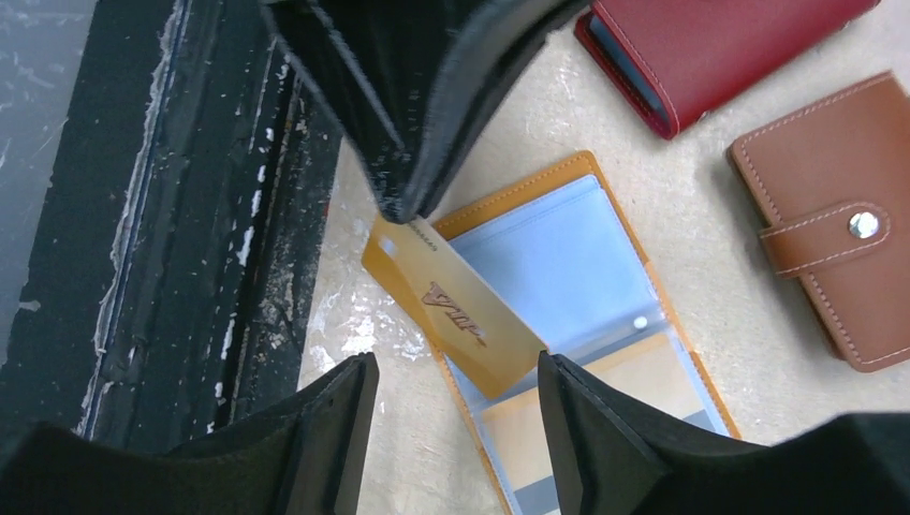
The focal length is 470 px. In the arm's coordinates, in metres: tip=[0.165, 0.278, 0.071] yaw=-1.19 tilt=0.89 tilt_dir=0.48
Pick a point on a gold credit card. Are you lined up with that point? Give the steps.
Gold credit card: pixel (456, 311)
Spot straight below the gripper: (467, 367)
Offset right in the image: about -0.004 m
Offset up in the image: about 0.023 m
Image right, in the arm's axes = (cos(yaw), sin(yaw)) = (cos(-1.19), sin(-1.19)) = (0.372, -0.928)
Image up, in the arm's axes = (-sin(yaw), cos(yaw)) = (0.928, 0.372)
Move = offset right * image right + offset up * image up = -0.004 * (0.372, -0.928) + 0.023 * (0.928, 0.372) = (0.020, 0.012) m
New position = tip + move = (0.165, 0.278) + (0.020, 0.012) = (0.185, 0.290) m
Distance to move = sqrt(0.020^2 + 0.012^2) = 0.023 m
Lined up (within 0.02 m)? 0.023 >= 0.02, so no
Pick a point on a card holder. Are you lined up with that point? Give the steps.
Card holder: pixel (537, 180)
Spot straight below the gripper: (467, 367)
Offset right in the image: about 0.030 m
Offset up in the image: about 0.083 m
Image right, in the arm's axes = (cos(yaw), sin(yaw)) = (cos(-1.19), sin(-1.19)) = (0.372, -0.928)
Image up, in the arm's axes = (-sin(yaw), cos(yaw)) = (0.928, 0.372)
Move = offset right * image right + offset up * image up = 0.030 * (0.372, -0.928) + 0.083 * (0.928, 0.372) = (0.088, 0.003) m
New position = tip + move = (0.165, 0.278) + (0.088, 0.003) = (0.253, 0.281) m
Distance to move = sqrt(0.088^2 + 0.003^2) = 0.088 m
Lined up (within 0.02 m)? 0.088 >= 0.02, so no
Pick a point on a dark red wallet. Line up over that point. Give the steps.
Dark red wallet: pixel (708, 43)
Spot straight below the gripper: (467, 367)
Offset right in the image: about 0.102 m
Offset up in the image: about 0.135 m
Image right, in the arm's axes = (cos(yaw), sin(yaw)) = (cos(-1.19), sin(-1.19)) = (0.372, -0.928)
Image up, in the arm's axes = (-sin(yaw), cos(yaw)) = (0.928, 0.372)
Move = offset right * image right + offset up * image up = 0.102 * (0.372, -0.928) + 0.135 * (0.928, 0.372) = (0.163, -0.044) m
New position = tip + move = (0.165, 0.278) + (0.163, -0.044) = (0.328, 0.234) m
Distance to move = sqrt(0.163^2 + (-0.044)^2) = 0.169 m
Lined up to begin with (within 0.02 m)? 0.169 >= 0.02, so no
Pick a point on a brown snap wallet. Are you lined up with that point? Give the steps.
Brown snap wallet: pixel (837, 215)
Spot straight below the gripper: (467, 367)
Offset right in the image: about 0.145 m
Offset up in the image: about 0.059 m
Image right, in the arm's axes = (cos(yaw), sin(yaw)) = (cos(-1.19), sin(-1.19)) = (0.372, -0.928)
Image up, in the arm's axes = (-sin(yaw), cos(yaw)) = (0.928, 0.372)
Move = offset right * image right + offset up * image up = 0.145 * (0.372, -0.928) + 0.059 * (0.928, 0.372) = (0.109, -0.113) m
New position = tip + move = (0.165, 0.278) + (0.109, -0.113) = (0.274, 0.165) m
Distance to move = sqrt(0.109^2 + (-0.113)^2) = 0.157 m
Lined up (within 0.02 m)? 0.157 >= 0.02, so no
